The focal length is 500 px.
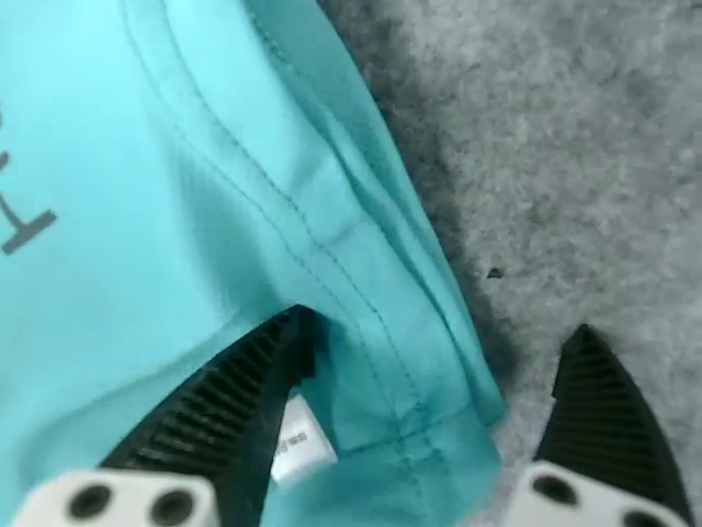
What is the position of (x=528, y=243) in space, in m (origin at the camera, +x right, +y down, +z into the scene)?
(0.040, -0.003, 0.108)

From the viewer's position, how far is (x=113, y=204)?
11.9cm

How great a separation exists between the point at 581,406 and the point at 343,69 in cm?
7.9

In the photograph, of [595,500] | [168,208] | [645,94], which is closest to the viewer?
[595,500]

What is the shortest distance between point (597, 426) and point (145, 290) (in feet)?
0.336

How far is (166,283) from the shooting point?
12.3cm

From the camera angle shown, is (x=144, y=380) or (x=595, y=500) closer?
(x=595, y=500)

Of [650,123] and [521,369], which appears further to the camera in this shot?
[521,369]

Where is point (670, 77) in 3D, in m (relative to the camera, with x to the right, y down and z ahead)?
(0.060, -0.033, 0.093)

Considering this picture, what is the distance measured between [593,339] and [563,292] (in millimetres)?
12

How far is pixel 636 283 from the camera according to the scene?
105mm

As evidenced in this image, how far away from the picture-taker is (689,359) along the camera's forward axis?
0.107 metres

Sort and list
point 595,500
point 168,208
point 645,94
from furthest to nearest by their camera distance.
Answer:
1. point 168,208
2. point 645,94
3. point 595,500

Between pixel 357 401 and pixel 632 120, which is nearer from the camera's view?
pixel 632 120

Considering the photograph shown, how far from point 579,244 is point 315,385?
7.0 cm

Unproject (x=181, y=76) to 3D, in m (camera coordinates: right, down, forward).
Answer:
(-0.035, -0.039, 0.108)

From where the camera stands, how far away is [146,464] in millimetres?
80

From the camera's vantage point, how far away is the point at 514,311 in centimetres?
11.3

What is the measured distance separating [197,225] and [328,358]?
46mm

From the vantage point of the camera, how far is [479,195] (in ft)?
0.353

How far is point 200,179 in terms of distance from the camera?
4.47 inches

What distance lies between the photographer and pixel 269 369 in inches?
4.01

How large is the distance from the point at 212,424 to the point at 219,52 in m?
0.073
